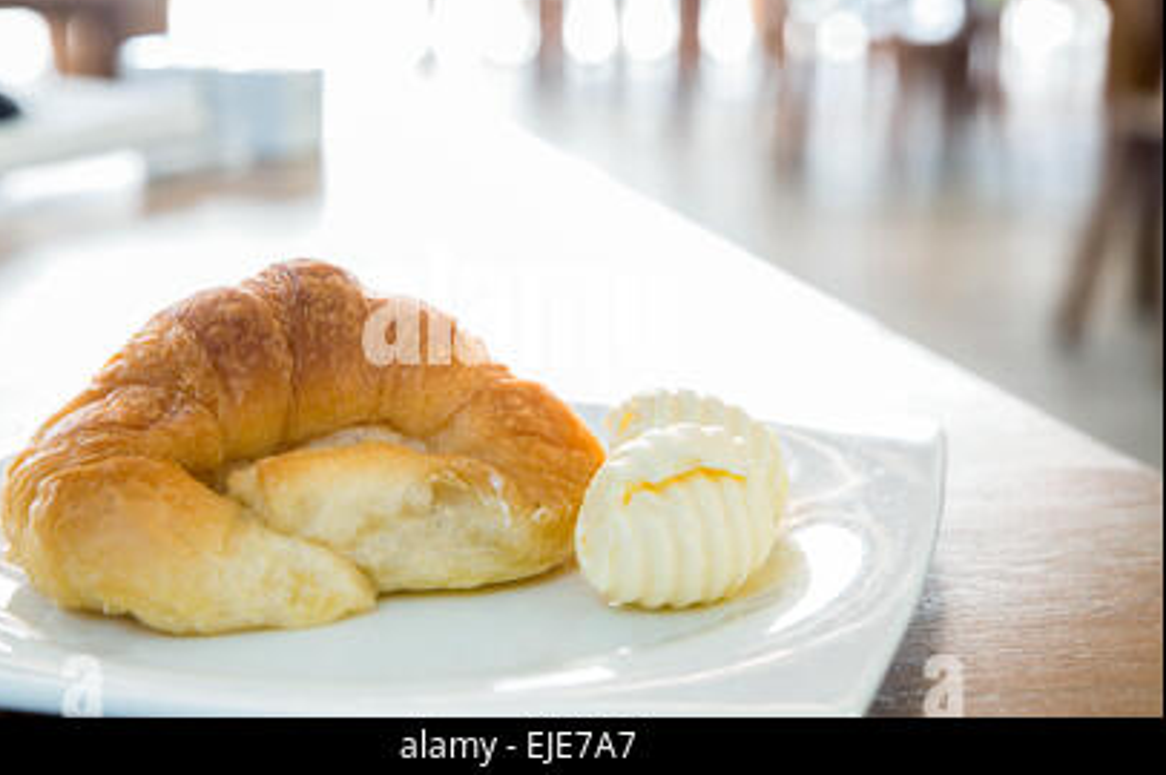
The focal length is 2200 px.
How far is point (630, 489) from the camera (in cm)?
46.1
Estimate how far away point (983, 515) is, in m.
0.512
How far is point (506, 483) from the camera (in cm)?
46.8
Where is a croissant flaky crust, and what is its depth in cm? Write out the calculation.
Location: (291, 463)
Edge pixels: (4, 492), (590, 434)
Size in the image = sqrt((590 - 4)^2 + (492 - 434)^2) = 589 px
True size ≈ 12.5 cm
Depth = focal length * true size / size in the image = 2200 * 12.5 / 589 = 46.7 cm
